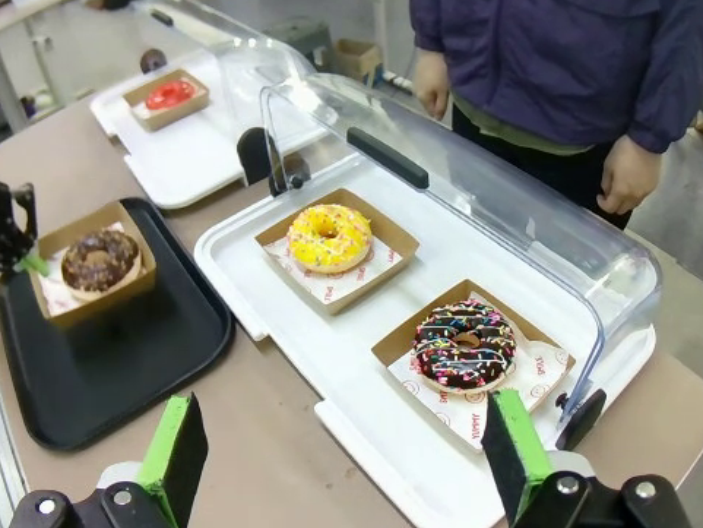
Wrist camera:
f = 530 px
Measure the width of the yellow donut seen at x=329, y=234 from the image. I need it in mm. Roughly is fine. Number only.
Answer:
91
